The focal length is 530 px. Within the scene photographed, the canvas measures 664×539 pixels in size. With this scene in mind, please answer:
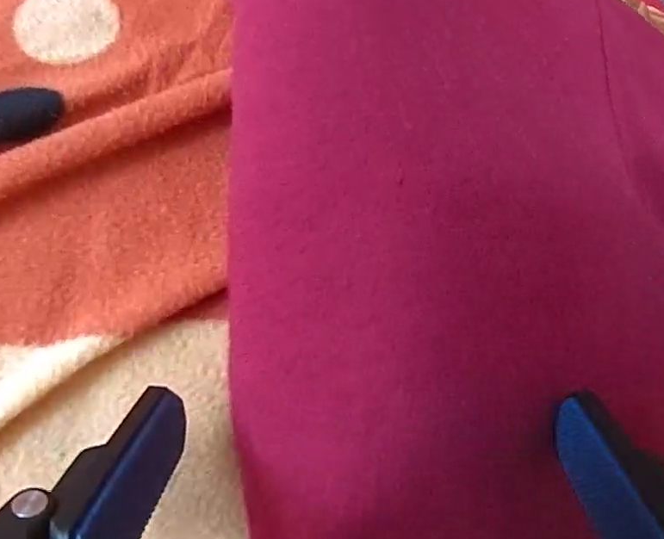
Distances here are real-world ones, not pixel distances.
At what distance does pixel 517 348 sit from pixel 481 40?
3.29 inches

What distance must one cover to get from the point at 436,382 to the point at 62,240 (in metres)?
0.11

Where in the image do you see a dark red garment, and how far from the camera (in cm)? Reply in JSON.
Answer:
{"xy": [460, 197], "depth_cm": 11.8}

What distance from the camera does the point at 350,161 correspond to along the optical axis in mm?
116

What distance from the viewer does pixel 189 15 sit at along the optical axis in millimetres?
162

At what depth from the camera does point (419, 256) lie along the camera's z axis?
114mm

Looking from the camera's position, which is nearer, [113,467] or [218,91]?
[113,467]

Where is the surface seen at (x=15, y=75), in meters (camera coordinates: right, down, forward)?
(-0.103, -0.061, 0.139)

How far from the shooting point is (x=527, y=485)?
0.11 m

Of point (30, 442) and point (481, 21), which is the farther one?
point (481, 21)

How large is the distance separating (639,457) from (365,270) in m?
0.07

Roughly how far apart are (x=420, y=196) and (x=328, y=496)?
6.9 centimetres

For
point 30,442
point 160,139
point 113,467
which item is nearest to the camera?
point 113,467

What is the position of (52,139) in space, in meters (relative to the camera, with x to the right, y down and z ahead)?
(-0.081, -0.036, 0.133)

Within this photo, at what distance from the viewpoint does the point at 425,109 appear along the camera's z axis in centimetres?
12.1

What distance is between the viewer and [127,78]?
15.2 cm

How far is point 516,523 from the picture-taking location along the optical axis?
106mm

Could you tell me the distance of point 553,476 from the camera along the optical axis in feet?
0.36
